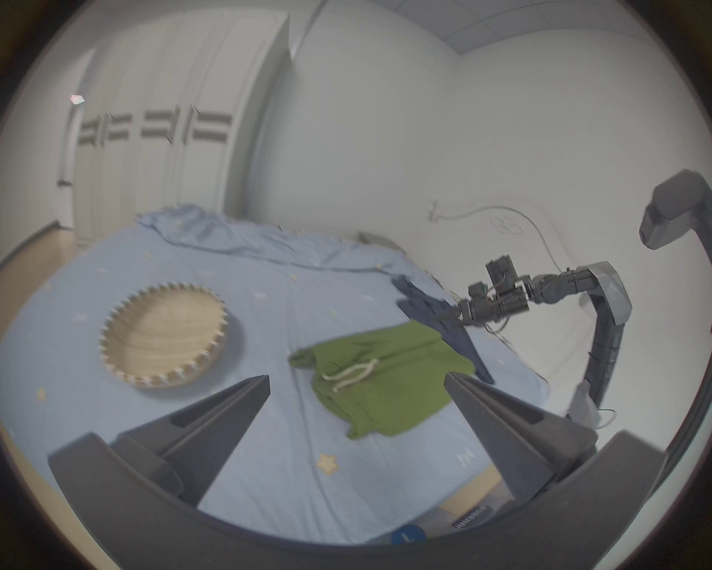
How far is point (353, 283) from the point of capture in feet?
2.842

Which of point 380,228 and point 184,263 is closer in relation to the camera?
point 184,263

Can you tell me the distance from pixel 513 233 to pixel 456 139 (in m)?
0.992

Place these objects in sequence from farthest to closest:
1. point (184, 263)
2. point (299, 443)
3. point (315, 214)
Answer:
point (315, 214) > point (184, 263) > point (299, 443)

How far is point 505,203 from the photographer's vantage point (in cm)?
89.0

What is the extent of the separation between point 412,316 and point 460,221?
2.839 feet

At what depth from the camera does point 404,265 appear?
3.928 feet

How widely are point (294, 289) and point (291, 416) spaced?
440 mm

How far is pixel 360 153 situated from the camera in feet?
5.137

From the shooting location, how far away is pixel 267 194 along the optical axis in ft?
4.980

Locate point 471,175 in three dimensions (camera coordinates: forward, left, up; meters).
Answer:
(1.122, -0.806, 0.774)

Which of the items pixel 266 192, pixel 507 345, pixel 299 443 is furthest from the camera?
pixel 266 192

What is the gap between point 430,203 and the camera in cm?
149.4

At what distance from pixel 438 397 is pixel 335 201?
1743 millimetres

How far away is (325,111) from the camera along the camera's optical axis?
128.7 cm

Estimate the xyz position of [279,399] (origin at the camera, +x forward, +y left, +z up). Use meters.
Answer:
(0.315, 0.146, -0.217)

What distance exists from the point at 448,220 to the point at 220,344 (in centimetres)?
148.3

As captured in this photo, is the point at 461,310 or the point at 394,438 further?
the point at 461,310

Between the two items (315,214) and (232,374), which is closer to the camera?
(232,374)

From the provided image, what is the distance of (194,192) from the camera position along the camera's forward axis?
3.044ft

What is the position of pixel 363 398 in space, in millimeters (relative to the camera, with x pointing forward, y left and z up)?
(331, -12, -214)

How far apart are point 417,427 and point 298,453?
0.252 metres

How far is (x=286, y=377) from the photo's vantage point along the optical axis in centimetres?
36.4
